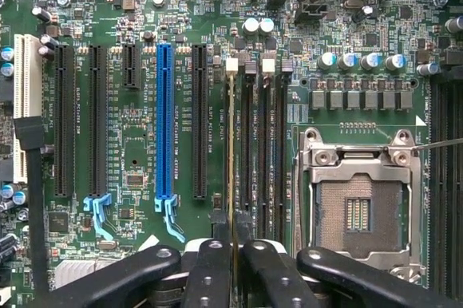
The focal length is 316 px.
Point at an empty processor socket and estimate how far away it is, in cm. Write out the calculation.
Position in the image: (359, 204)
Edges: (300, 202), (420, 202)
Size in pixels = 420 − 300 = 120 px
Physical size ≈ 7.2 cm
Distance = focal length × physical size / size in pixels = 316 × 7.2 / 120 = 19.0 cm
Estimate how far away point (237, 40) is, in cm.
19.1
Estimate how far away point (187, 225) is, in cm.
19.2
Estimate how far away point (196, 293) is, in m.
0.079
